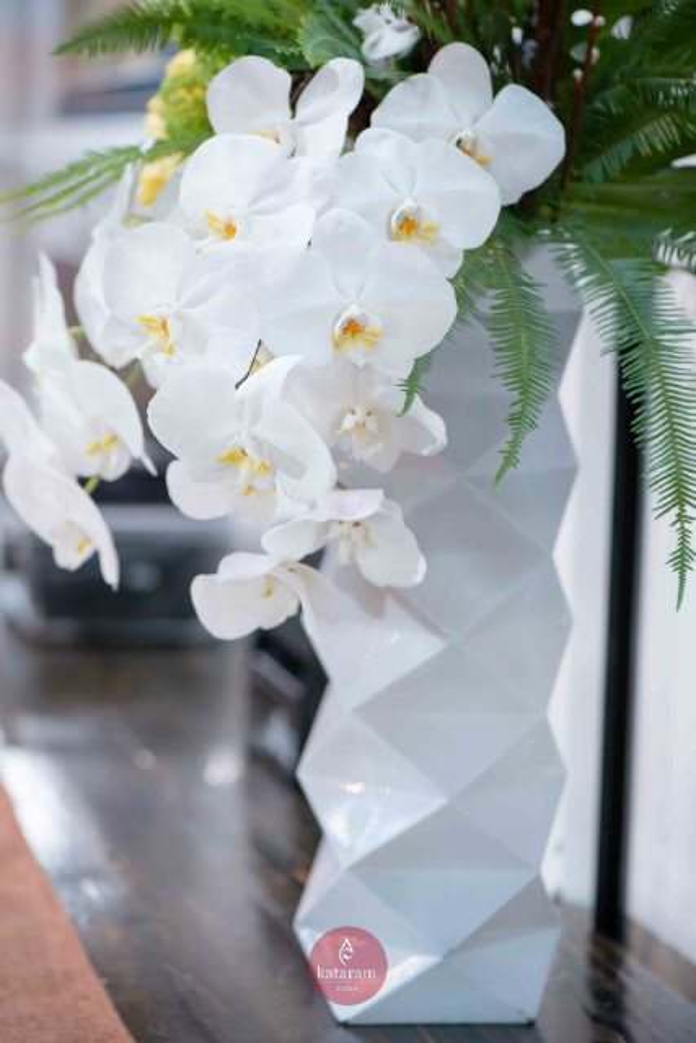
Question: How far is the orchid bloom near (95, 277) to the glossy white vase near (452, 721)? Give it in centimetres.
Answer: approx 31.5 cm

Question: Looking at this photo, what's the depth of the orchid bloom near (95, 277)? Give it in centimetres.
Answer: Close to 78.5 cm.

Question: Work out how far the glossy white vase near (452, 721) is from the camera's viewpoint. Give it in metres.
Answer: The depth is 0.803 m.

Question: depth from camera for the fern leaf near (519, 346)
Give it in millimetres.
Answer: The camera is 701 mm from the fern leaf near (519, 346).

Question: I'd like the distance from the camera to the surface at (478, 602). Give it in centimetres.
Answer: Somewhere near 79.8 cm.

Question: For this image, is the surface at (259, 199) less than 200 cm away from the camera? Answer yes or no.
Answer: yes

